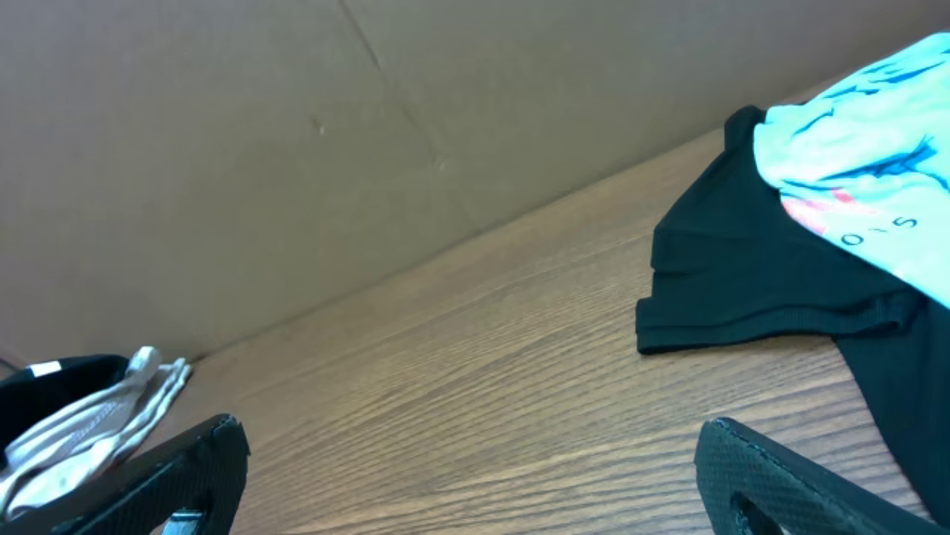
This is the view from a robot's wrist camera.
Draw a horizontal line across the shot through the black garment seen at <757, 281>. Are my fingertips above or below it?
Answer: below
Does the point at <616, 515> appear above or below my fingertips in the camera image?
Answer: below
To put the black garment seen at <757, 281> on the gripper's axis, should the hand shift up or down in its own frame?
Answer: down
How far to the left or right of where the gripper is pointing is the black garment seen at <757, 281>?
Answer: right by 19.2 centimeters
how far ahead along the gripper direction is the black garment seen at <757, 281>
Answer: 21.8 centimeters
